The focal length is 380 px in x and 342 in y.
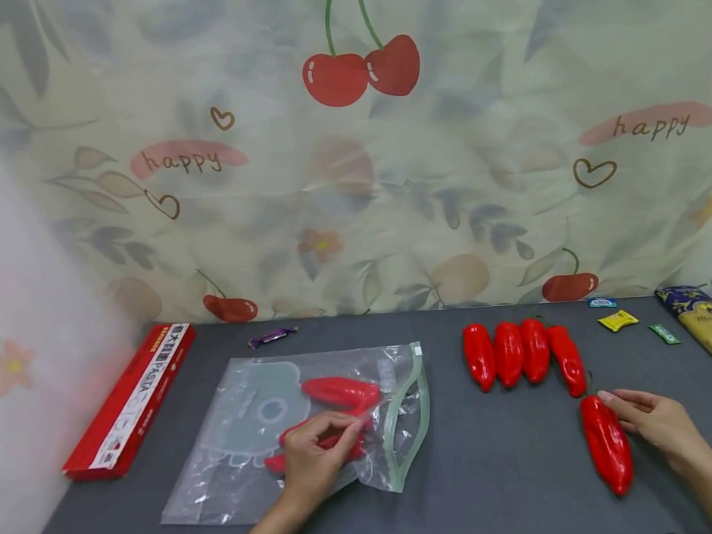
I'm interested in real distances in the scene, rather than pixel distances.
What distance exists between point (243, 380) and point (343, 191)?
36.8 centimetres

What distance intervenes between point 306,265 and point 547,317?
43.8 cm

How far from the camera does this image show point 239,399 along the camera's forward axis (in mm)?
581

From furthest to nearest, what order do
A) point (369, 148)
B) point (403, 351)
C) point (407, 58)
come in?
1. point (403, 351)
2. point (369, 148)
3. point (407, 58)

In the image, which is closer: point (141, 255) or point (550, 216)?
point (550, 216)

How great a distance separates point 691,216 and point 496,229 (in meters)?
0.32

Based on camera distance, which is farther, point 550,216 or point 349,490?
point 550,216

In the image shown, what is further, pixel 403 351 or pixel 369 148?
pixel 403 351

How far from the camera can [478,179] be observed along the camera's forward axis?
54.9 centimetres

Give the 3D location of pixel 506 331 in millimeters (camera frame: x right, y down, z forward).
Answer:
(247, 118, 612)

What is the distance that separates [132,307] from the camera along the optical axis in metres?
0.70

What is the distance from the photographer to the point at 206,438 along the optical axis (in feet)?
1.73

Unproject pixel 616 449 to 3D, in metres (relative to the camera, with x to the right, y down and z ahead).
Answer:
(0.313, 0.242, 0.442)

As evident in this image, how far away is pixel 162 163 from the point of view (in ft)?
1.69

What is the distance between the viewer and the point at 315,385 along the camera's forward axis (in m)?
0.58

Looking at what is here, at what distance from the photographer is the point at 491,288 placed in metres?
0.69

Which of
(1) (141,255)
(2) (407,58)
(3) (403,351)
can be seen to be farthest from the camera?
(1) (141,255)

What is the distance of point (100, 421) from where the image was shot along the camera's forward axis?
1.763 ft

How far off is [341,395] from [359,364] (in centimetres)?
6.5

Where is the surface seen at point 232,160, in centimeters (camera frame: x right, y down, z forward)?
(-16.5, -15.8, 50.8)

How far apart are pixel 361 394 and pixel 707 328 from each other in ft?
1.87

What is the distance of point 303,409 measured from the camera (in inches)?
22.02

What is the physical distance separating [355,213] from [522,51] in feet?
1.02
